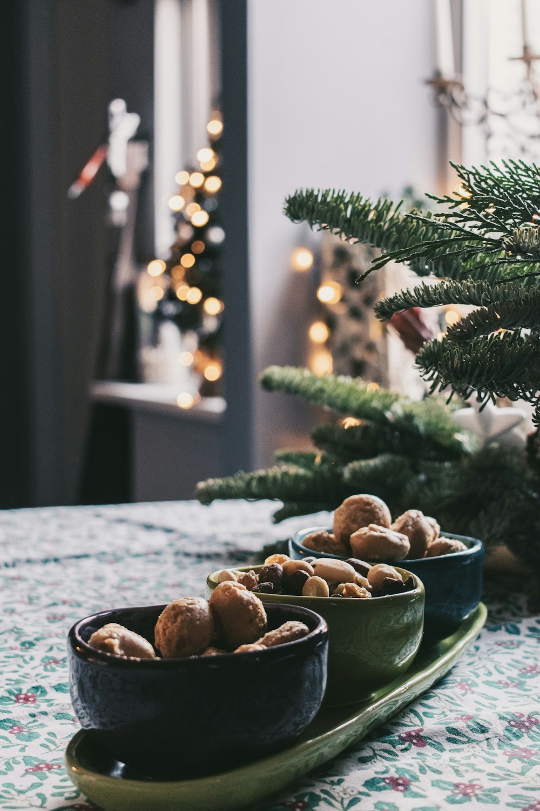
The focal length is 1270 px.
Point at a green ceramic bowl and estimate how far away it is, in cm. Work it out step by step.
Position in the image: (362, 637)
Edge pixels: (207, 587), (415, 653)
Span in pixels = sqrt((415 - 207)**2 + (653 - 587)**2) = 218 px
Real span ~ 10.3 cm
Depth = focal length * real span / span in pixels = 1270 * 10.3 / 218 = 60.0 cm
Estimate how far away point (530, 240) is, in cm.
57.6
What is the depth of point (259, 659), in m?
0.51
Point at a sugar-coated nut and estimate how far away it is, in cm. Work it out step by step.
Position in the image: (121, 642)
Edge pixels: (92, 634), (155, 652)
Span in pixels = sqrt((155 - 92)**2 + (652 - 634)**2) = 66 px
Real span ~ 2.7 cm
Depth = focal length * real span / span in pixels = 1270 * 2.7 / 66 = 52.0 cm
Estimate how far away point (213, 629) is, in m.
0.55
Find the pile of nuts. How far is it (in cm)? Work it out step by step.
Position in the image: (202, 629)
Edge pixels: (88, 643), (302, 622)
Span in pixels = sqrt((302 - 88)**2 + (643 - 622)**2) = 215 px
Real span ~ 9.1 cm
Depth = focal length * real span / span in pixels = 1270 * 9.1 / 215 = 53.8 cm
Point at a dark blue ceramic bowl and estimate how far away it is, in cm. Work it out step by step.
Position in the image: (197, 697)
Edge pixels: (73, 702), (323, 690)
Span in pixels = sqrt((323 - 73)**2 + (702 - 690)**2) = 250 px
Real span ~ 10.2 cm
Depth = focal length * real span / span in pixels = 1270 * 10.2 / 250 = 51.8 cm
